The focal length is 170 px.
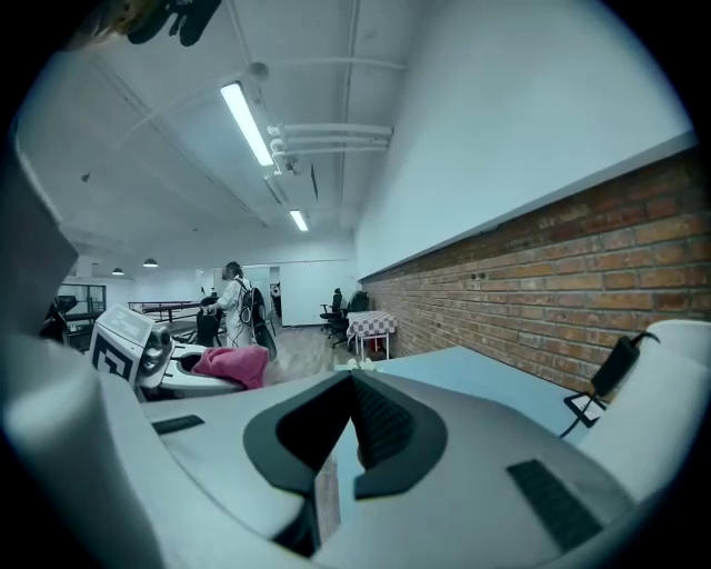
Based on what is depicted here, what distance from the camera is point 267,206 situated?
357.7 cm

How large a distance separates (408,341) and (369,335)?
49.4 centimetres

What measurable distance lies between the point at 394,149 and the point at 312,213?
120.37 inches

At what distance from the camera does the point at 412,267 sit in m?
1.62

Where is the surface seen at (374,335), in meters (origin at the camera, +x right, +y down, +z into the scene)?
(0.239, 0.676, 2.033)

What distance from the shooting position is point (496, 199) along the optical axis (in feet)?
1.66

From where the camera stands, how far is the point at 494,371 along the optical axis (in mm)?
563

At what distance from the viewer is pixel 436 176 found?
2.853ft

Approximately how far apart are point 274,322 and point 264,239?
262.1cm

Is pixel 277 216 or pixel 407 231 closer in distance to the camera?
pixel 407 231

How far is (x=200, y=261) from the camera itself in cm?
438.2

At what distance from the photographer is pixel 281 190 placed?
2315mm

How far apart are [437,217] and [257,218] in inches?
191.22

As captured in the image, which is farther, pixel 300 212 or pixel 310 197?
pixel 300 212

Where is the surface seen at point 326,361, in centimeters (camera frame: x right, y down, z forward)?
(-46.4, 125.2, 243.0)

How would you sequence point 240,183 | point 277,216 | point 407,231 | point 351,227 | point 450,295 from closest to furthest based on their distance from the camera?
1. point 450,295
2. point 407,231
3. point 240,183
4. point 277,216
5. point 351,227

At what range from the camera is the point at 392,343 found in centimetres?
228.4

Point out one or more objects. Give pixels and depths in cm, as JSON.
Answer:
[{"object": "cloth", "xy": [230, 366], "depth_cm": 16.3}]
